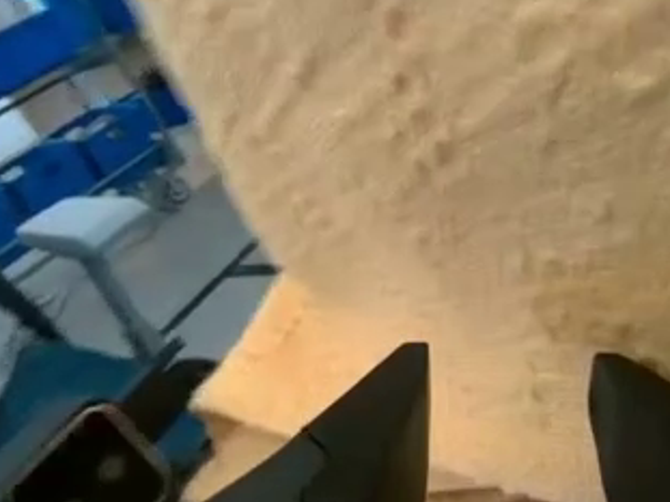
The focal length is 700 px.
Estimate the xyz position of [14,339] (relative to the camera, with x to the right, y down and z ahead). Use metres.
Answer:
(-0.363, 0.102, 0.871)

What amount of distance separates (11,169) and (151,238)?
2.012 ft

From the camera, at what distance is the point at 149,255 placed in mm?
3162

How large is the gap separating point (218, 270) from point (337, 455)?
8.624 feet

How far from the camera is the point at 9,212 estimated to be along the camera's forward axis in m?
2.99

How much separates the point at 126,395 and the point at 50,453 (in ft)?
0.11

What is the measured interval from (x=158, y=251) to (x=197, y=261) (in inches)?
15.16

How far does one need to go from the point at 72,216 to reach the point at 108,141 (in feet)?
8.35

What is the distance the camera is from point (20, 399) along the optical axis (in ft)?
2.59

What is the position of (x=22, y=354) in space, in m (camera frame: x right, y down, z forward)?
(-0.352, 0.119, 0.866)

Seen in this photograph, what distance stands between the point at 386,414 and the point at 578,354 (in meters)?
0.05

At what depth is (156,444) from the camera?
0.845 ft

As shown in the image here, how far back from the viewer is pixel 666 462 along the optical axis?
2.86 inches

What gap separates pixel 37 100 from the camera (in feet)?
11.33

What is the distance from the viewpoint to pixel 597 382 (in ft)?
0.31

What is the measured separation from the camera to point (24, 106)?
134.07 inches

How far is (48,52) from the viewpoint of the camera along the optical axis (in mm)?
3258

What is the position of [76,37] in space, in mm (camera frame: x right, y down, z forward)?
(-1142, -962, 3372)
